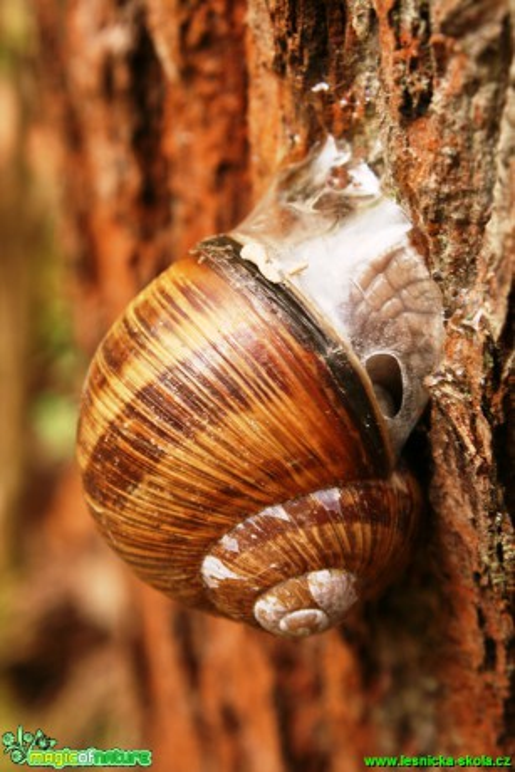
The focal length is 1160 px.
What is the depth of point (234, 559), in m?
0.112
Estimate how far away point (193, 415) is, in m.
0.106
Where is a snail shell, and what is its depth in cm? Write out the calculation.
Pixel: (267, 412)
Opposite edges: (210, 610), (341, 150)
Span in the image = √((341 − 210)² + (610 − 150)²) = 478 px
True span ≈ 4.5 cm
Distance from the camera = focal length × true span / span in the image = 1160 × 4.5 / 478 = 10.9 cm
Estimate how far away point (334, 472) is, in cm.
10.8
